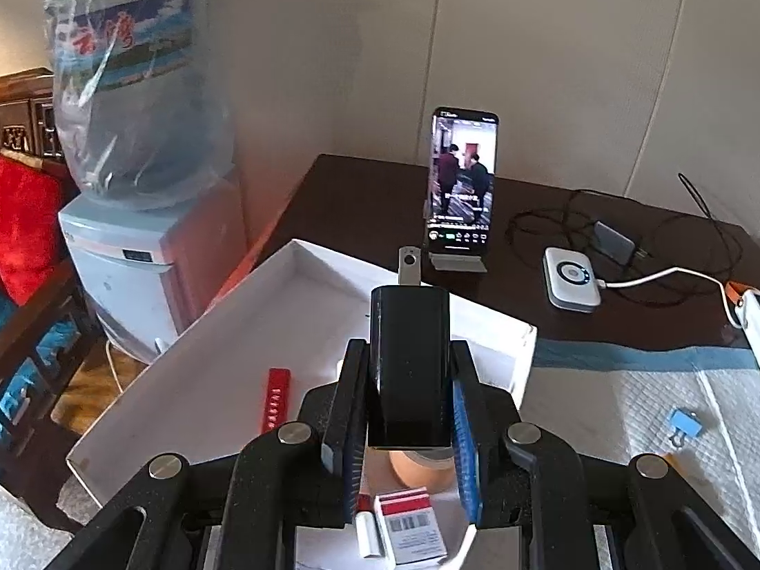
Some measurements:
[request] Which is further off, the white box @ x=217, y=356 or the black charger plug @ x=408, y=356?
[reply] The white box
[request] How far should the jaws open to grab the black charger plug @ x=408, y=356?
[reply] 2.0cm
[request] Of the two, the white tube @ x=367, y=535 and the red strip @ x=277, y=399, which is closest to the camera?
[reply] The white tube
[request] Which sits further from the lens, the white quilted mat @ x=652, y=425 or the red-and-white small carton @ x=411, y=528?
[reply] The white quilted mat
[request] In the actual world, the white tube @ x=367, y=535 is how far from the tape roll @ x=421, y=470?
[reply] 5.8cm
